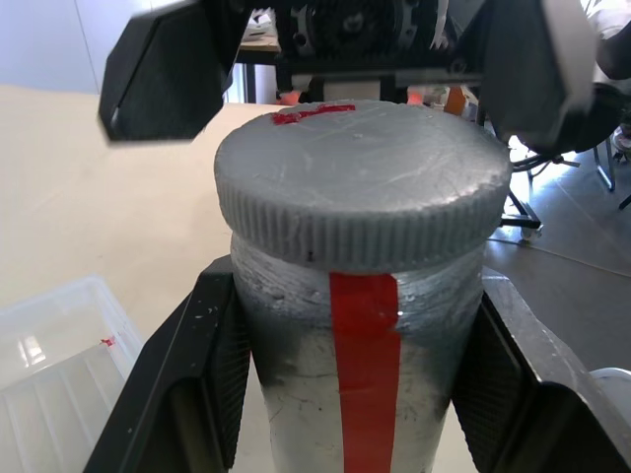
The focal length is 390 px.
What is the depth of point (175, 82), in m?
0.085
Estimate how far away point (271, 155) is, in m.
0.064
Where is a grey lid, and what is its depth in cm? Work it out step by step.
Location: (388, 187)
Endpoints: (217, 186), (508, 186)
Size in the image = 508 - 217 = 291 px
Actual size ≈ 4.5 cm
Depth = focal length × actual size / size in the image = 390 × 4.5 / 291 = 6.0 cm
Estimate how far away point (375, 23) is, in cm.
12.4
